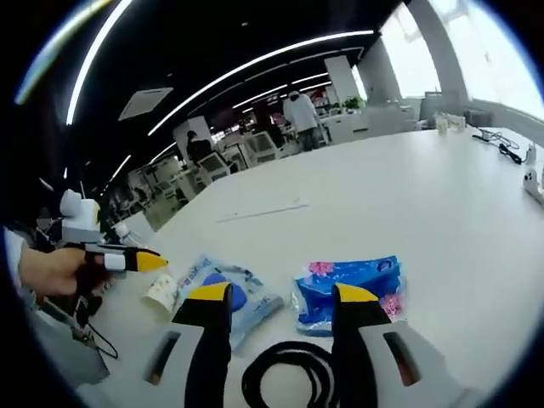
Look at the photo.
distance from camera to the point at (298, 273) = 266 millimetres
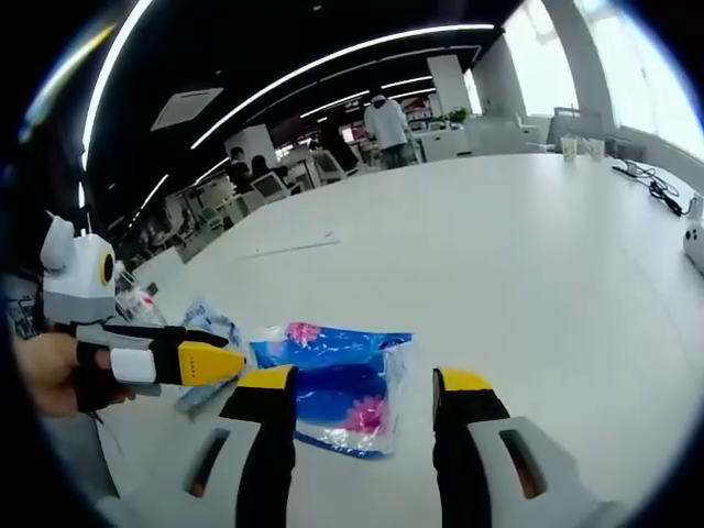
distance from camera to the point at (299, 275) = 349 millimetres
